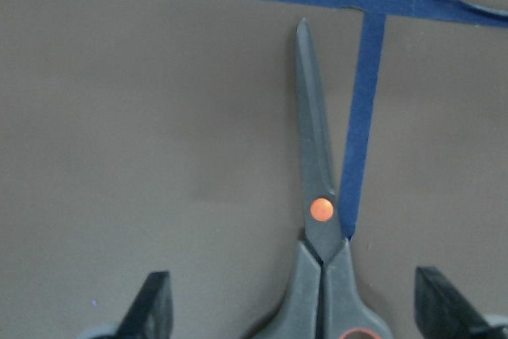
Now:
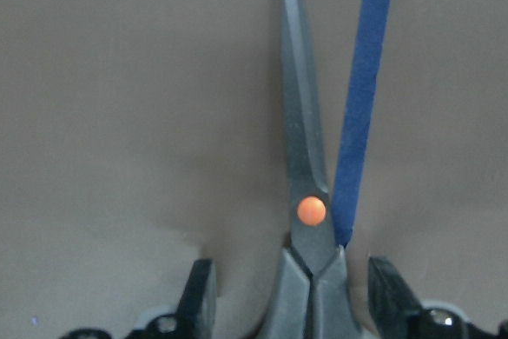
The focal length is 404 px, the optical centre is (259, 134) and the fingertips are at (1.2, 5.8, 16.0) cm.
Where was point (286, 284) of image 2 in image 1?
[301, 270]
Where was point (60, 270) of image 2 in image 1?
[116, 260]
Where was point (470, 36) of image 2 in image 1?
[449, 66]
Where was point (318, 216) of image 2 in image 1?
[327, 214]
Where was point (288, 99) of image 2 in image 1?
[302, 119]
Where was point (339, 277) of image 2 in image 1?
[345, 264]
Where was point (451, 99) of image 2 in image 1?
[436, 118]
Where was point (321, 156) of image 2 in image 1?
[329, 164]
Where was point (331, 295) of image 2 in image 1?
[338, 279]
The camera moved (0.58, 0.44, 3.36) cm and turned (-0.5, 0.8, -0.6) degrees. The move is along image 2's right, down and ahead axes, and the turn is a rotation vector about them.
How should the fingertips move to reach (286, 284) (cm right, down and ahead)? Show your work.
Match in image 1: (301, 270)
Lens distortion: small
Without the rotation = (301, 270) rotated by (0.5, -0.8, 0.6) degrees = (294, 266)
Shift in y = 266 - 284 = -18 px
Pixels from centre = 266 - 134 = 132 px
Depth = (focal length * move down - pixels from centre * move ahead) / shift = (404 * 0.44 - 132 * 3.36) / (-18) = (177.76 - 443.52) / (-18) = -265.76 / (-18) = 14.8 cm
Right of the camera = (x - centre x) * depth / focal length = (286 - 259) * 14.8 / 404 = 1.0 cm
Down from the camera = (y - centre y) * depth / focal length = (284 - 134) * 14.8 / 404 = 5.5 cm
Offset = (right, down, depth) - fingertips = (1.0, 5.5, 14.8) - (1.2, 5.8, 16.0) = (-0.2, -0.3, -1.2) cm
Between the fingers? yes
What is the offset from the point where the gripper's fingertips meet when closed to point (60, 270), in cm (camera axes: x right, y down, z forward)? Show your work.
Match in image 1: (116, 260)
Lens distortion: small
Without the rotation = (116, 260) rotated by (0.5, -0.8, 0.6) degrees = (109, 255)
Shift in x = 109 - 60 = 49 px
Pixels from centre = 109 - 259 = -150 px
Depth = (focal length * move right - pixels from centre * move ahead) / shift = (404 * 0.58 - (-150) * 3.36) / 49 = (234.32 - (-504)) / 49 = 738.32 / 49 = 15.1 cm
Right of the camera = (x - centre x) * depth / focal length = (60 - 259) * 15.1 / 404 = -7.4 cm
Down from the camera = (y - centre y) * depth / focal length = (270 - 134) * 15.1 / 404 = 5.1 cm
Offset = (right, down, depth) - fingertips = (-7.4, 5.1, 15.1) - (1.2, 5.8, 16.0) = (-8.6, -0.7, -0.9) cm
Between the fingers? no
